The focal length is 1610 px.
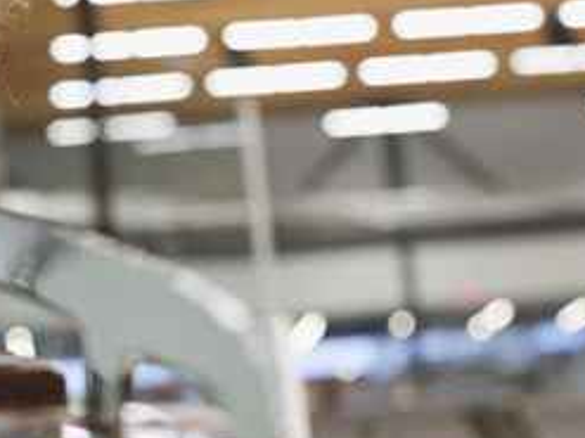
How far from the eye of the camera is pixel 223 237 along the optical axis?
12163 millimetres

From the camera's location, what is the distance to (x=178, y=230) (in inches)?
417

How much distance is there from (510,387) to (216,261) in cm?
597

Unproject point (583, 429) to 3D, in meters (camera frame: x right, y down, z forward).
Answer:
(3.18, 2.31, 17.73)

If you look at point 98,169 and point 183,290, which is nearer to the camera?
point 183,290

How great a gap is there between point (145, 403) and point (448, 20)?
11852mm

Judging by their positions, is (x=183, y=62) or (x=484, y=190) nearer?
(x=183, y=62)

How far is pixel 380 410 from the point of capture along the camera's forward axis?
58.0 ft

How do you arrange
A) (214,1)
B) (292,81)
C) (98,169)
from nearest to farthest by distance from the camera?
(98,169)
(214,1)
(292,81)

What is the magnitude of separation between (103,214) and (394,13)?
13.8 feet

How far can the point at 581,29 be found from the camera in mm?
13036

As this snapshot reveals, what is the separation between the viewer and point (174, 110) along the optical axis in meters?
13.6

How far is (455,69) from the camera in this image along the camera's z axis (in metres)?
14.2

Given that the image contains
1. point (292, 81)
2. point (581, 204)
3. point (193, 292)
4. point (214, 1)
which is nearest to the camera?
point (193, 292)

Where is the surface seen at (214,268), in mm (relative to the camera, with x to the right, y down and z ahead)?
(-634, 403, 13052)

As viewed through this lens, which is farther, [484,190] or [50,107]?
[484,190]

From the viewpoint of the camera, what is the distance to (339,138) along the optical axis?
17.6 meters

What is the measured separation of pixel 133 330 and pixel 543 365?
61.1 ft

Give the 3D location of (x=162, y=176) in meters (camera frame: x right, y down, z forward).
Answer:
(-0.75, -0.25, 9.27)

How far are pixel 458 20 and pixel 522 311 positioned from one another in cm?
794

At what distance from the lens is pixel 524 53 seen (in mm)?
13832

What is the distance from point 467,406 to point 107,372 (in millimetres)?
17661

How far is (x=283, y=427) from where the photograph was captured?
0.47m
